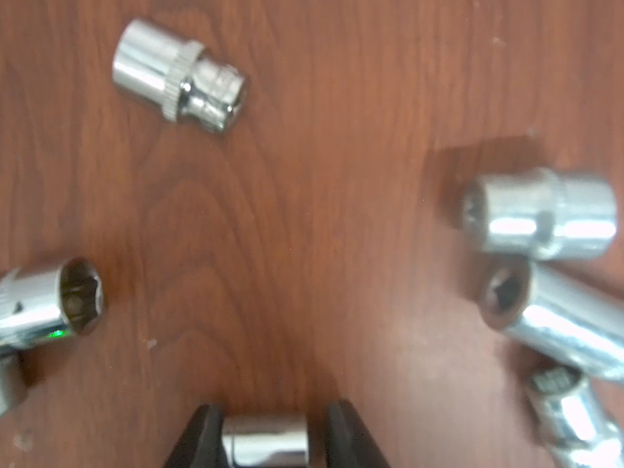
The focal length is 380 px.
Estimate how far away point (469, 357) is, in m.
0.095
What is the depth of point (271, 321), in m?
0.096
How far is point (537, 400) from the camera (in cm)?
9.0
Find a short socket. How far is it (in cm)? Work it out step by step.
Position in the image: (164, 70)
Edges: (121, 37), (235, 117)
Span in pixels = sqrt((235 - 121)^2 + (117 - 37)^2) = 139 px
Actual span: about 2.8 cm
Distance from the camera = focal length * actual span / span in pixels = 380 * 2.8 / 139 = 7.7 cm
